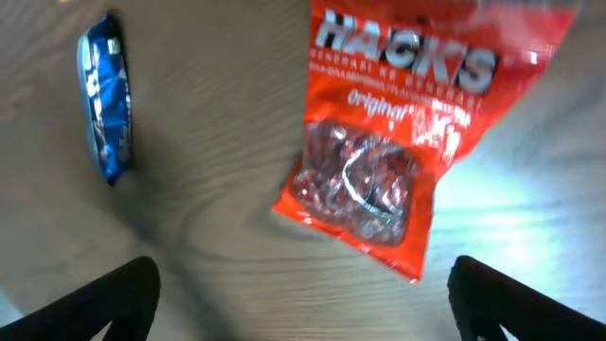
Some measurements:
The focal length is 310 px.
* **the blue packet near <104, 95> length estimate:** 13.8 cm
* **the blue packet near <104, 95> range from camera:** 25.5 cm
* **depth of the red packet near <379, 142>:** 16.6 cm
